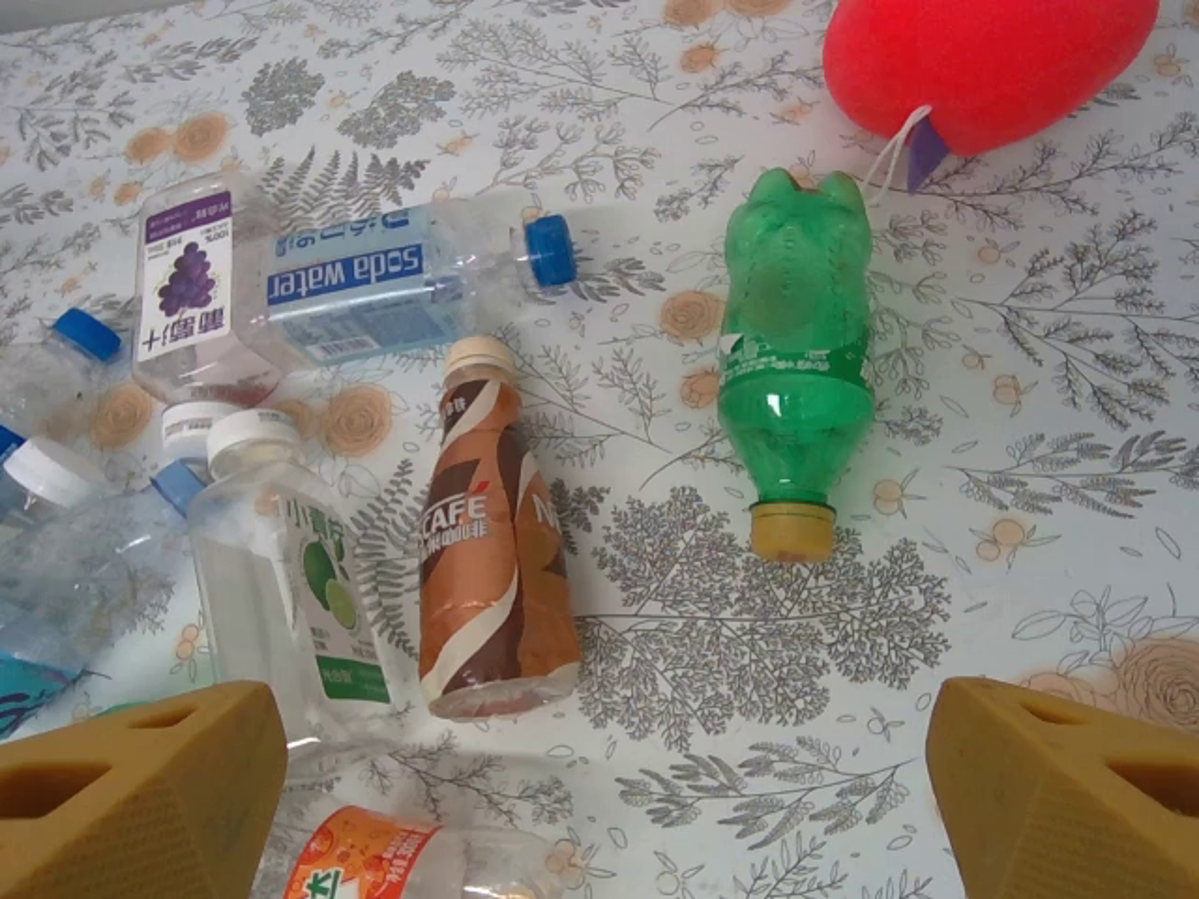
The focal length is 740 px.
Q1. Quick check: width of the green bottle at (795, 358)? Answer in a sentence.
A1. Edge to edge, the green bottle at (795, 358) spans 0.054 metres.

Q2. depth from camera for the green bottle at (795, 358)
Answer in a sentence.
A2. The green bottle at (795, 358) sits 0.271 metres from the camera.

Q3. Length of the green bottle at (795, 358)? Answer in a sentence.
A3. The overall length of the green bottle at (795, 358) works out to 0.155 metres.

